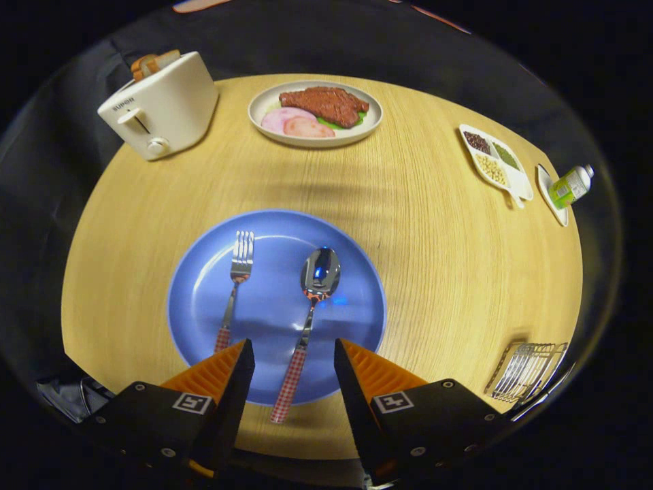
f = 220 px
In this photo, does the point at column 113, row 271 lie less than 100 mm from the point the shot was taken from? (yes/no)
no
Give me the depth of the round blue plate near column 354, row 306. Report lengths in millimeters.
204 mm
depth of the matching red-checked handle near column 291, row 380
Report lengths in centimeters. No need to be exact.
16 cm
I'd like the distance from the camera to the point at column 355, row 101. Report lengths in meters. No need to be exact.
0.29 m
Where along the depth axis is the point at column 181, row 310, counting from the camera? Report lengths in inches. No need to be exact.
7 in
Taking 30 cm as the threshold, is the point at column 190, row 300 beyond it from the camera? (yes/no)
no
